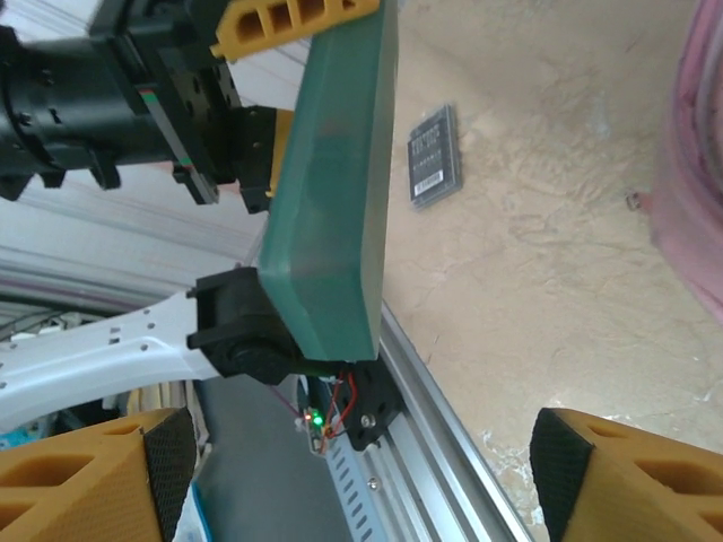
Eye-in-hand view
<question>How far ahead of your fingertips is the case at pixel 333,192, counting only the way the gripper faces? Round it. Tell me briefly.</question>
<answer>Approx. 5 centimeters.</answer>
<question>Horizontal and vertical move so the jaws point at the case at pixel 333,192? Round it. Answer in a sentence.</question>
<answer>You'd go 1 centimeter left and 4 centimeters up.</answer>
